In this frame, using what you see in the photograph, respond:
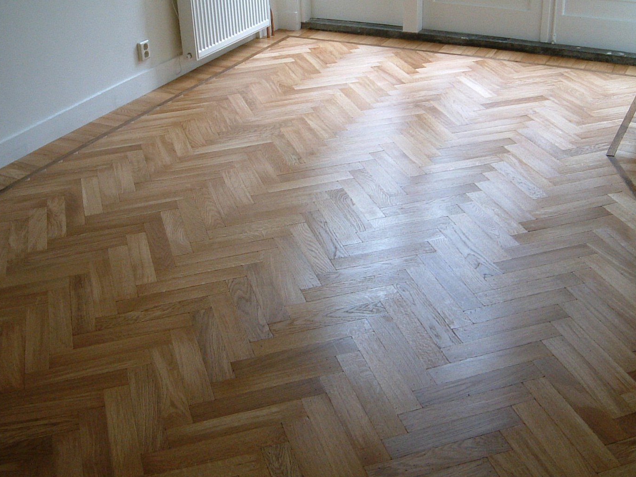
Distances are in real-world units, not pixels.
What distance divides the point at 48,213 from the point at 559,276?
1.98m

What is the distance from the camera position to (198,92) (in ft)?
13.3

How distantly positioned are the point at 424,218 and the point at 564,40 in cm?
233

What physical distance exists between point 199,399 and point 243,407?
5.1 inches

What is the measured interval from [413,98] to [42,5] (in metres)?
1.93

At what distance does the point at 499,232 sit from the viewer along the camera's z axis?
262 cm

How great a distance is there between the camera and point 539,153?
319 cm

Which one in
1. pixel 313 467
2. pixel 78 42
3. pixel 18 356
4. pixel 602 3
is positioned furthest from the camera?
pixel 602 3

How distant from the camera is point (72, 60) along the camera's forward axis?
3450 mm

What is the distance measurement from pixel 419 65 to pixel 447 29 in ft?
2.05

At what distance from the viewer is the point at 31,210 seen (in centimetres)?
285

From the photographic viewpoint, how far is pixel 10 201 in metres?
2.92

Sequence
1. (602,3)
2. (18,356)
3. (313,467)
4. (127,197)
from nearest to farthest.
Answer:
(313,467) → (18,356) → (127,197) → (602,3)

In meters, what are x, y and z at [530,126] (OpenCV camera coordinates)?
(1.05, -0.55, 3.46)

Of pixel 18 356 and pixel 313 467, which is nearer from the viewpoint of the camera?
pixel 313 467

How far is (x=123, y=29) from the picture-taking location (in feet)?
12.3

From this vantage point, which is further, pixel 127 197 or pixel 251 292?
pixel 127 197

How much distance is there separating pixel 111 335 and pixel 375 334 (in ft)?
2.69

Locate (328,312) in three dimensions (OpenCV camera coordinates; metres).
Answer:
(0.03, 0.24, 2.23)

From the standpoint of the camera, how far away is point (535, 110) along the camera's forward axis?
3.63 m

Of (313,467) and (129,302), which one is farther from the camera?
(129,302)

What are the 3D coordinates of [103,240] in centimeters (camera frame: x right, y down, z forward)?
(-82, 1, 264)

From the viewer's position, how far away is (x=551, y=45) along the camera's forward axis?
14.4 ft
